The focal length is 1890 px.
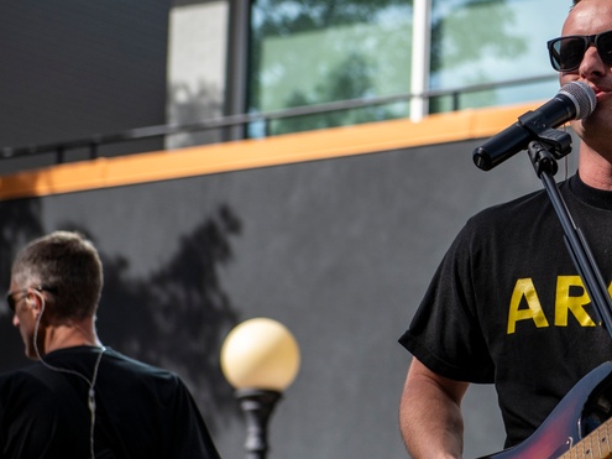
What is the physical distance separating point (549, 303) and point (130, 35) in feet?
49.6

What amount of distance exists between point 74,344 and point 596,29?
8.35 feet

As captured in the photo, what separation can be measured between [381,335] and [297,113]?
200 cm

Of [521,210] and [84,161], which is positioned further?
[84,161]

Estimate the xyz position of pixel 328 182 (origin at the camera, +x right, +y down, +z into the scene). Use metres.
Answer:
(0.16, -0.33, 13.42)

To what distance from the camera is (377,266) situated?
42.8ft

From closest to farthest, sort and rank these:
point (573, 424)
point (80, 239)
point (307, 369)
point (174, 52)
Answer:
point (573, 424) → point (80, 239) → point (307, 369) → point (174, 52)

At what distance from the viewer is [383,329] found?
42.1ft

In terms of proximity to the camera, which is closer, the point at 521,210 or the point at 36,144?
the point at 521,210

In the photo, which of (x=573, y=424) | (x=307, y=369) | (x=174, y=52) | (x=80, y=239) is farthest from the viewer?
(x=174, y=52)

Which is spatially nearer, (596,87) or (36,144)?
(596,87)

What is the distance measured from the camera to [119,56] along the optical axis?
18585 millimetres

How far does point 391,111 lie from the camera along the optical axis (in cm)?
1412

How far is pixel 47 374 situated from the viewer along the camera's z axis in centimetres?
589

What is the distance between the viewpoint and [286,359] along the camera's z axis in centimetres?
1040

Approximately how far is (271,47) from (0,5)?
12.6ft

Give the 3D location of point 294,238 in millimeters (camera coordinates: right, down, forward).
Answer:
(-79, 62, 13468)

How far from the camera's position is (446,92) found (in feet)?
43.7

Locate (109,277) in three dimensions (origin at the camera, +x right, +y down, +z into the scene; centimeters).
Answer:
(-148, 36, 1431)

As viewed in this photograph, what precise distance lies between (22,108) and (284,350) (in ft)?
26.7

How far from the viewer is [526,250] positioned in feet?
13.2

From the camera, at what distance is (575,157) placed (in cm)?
915

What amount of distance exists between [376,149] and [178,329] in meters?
1.98
